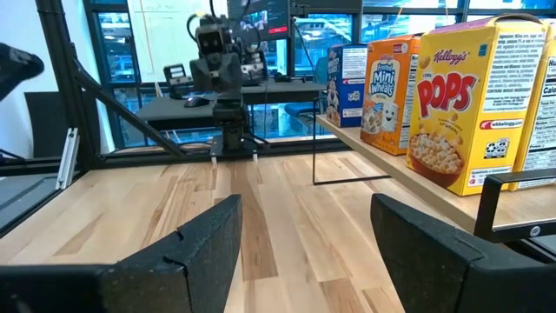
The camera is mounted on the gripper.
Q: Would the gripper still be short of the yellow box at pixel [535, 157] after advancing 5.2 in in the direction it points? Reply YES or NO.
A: NO.
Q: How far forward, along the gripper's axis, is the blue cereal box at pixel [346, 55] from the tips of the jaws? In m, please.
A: 0.331 m.
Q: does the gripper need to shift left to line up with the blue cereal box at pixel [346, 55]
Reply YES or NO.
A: NO.
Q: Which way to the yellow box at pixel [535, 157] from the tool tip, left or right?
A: Right.
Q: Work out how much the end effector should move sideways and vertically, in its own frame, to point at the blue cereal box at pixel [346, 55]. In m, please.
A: Right by 0.078 m, up by 0.051 m.
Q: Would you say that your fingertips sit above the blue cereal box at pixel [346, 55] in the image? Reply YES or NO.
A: NO.
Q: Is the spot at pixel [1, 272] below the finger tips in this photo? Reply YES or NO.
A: YES.
